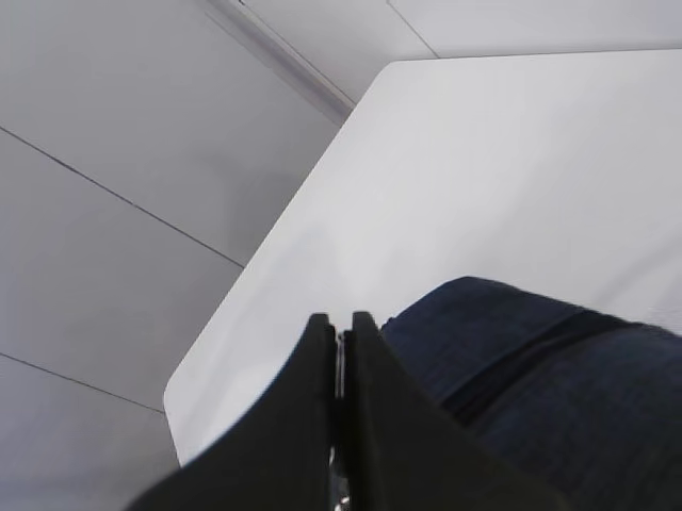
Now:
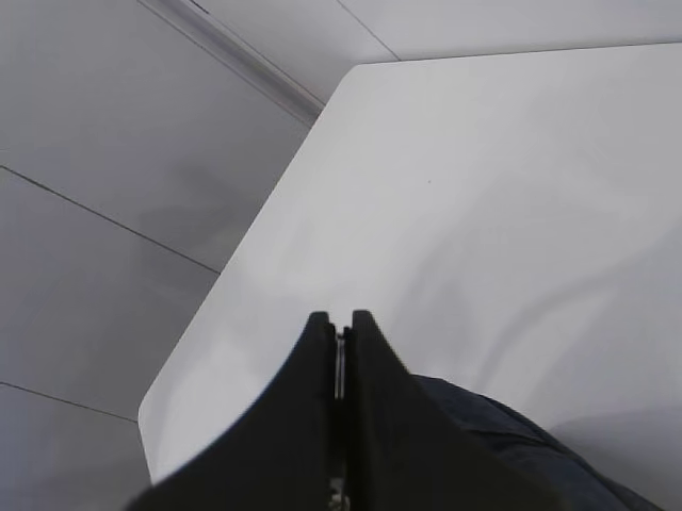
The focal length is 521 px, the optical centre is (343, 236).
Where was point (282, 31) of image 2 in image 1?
[320, 26]
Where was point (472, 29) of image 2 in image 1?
[519, 27]
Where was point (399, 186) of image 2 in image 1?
[438, 179]
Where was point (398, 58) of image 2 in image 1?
[437, 55]
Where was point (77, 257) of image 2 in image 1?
[104, 242]
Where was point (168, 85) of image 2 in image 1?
[202, 77]
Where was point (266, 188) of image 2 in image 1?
[291, 183]
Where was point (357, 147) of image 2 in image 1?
[394, 141]
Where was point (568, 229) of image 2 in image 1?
[618, 221]
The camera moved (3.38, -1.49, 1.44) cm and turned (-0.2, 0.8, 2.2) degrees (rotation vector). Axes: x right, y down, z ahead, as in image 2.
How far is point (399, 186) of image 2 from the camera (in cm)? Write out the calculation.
Match in image 1: (438, 179)
Lens distortion: small
Without the rotation = (438, 179) rotated by (0.2, -0.8, -2.2) degrees = (428, 174)
Disparity in x = 428 - 399 = 29 px
Pixels from centre = 428 - 343 = 85 px
Depth = (focal length · move right - pixels from centre · move ahead) / disparity = (521 · 3.38 - 85 · 1.44) / 29 = (1760.98 - 122.4) / 29 = 1638.58 / 29 = 56.5 cm
